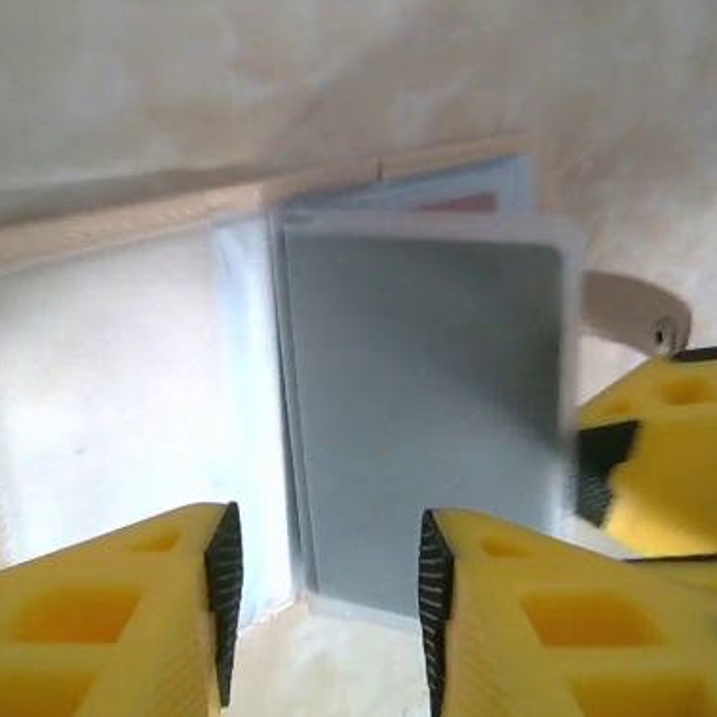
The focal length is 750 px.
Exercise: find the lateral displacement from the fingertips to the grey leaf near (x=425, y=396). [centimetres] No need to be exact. Roughly 2 cm right for the grey leaf near (x=425, y=396).
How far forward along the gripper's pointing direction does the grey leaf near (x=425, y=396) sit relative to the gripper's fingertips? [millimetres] Roughly 51 mm.
